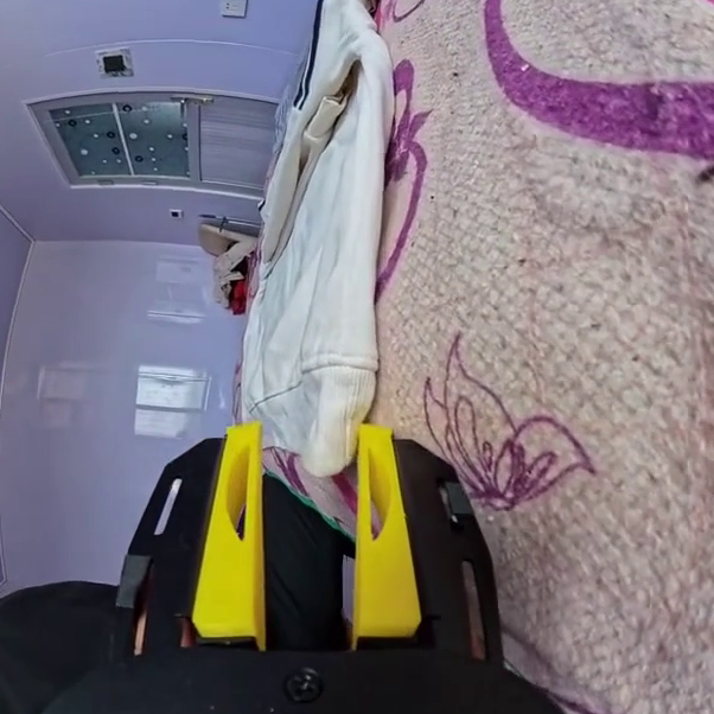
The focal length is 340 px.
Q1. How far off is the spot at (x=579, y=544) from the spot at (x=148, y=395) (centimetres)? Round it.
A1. 314 cm

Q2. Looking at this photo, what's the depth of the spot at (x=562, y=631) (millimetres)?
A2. 67 mm

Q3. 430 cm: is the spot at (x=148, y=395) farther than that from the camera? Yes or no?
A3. no

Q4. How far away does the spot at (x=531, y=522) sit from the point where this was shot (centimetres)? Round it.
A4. 8 cm

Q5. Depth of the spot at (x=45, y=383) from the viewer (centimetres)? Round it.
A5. 224 cm

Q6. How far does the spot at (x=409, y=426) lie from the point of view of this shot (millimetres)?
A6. 141 mm

